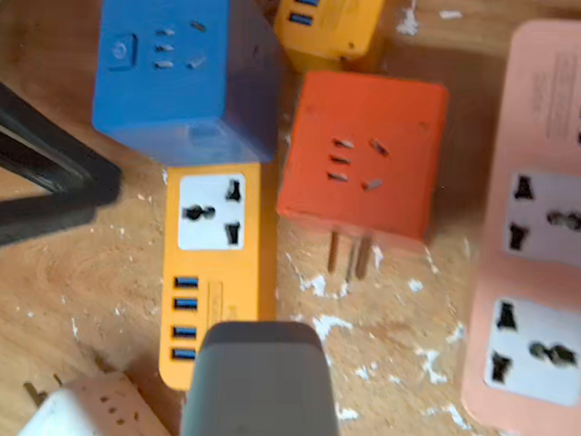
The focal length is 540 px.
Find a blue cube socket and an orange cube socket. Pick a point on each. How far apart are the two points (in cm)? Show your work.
Blue cube socket: pixel (188, 72), depth ≈ 20.6 cm
Orange cube socket: pixel (359, 183), depth ≈ 21.3 cm
Gap in the image plane ≈ 7.7 cm
Depth gap = 21.3 − 20.6 = 0.7 cm
Straight-line distance = √(gap in the image plane² + depth gap²) = √(7.7² + 0.7²) = 7.7 cm
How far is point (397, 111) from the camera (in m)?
0.214
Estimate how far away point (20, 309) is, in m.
0.319
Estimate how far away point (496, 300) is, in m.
0.218
